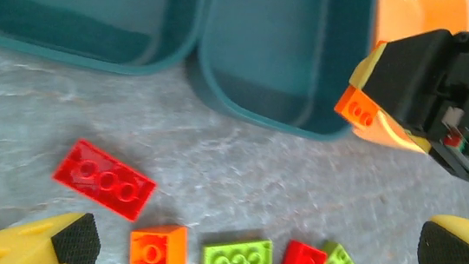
(1) On which side should I place a label so it stays clear of the red brick at column 104, row 180, right or left?
Solution: right
(2) Suppose someone nudged the small orange cube at column 159, row 251 farther from the gripper. In the camera's view, would it shift right or left?
Solution: left
(3) Suppose the small orange cube at column 159, row 251 were carried across to the other side of the gripper. Would the gripper then be to the right of it, as the camera sees it?
Solution: no
(4) Treating the image as a 2D array with row 0 at the bottom, is the red brick at column 104, row 180 in a higher-numbered row than the small orange cube at column 159, row 251?
Solution: yes
